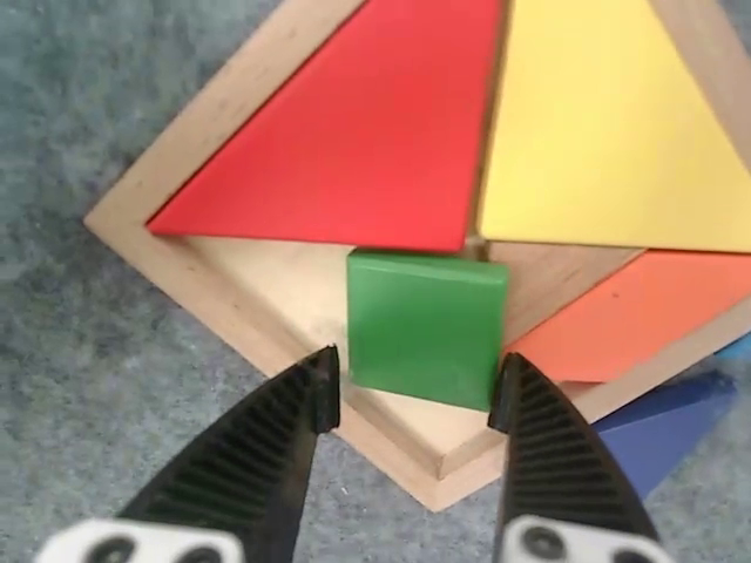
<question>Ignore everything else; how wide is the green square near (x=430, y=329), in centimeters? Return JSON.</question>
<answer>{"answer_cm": 3.5}</answer>
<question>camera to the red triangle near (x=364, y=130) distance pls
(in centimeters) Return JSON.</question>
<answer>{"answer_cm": 10.3}</answer>
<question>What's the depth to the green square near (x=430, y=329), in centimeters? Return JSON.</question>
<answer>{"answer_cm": 11.8}</answer>
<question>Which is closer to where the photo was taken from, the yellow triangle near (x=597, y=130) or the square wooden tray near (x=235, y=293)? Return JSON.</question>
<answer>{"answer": "yellow triangle"}</answer>
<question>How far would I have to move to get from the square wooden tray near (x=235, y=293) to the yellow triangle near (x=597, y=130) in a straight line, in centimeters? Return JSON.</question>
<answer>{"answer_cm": 8.6}</answer>
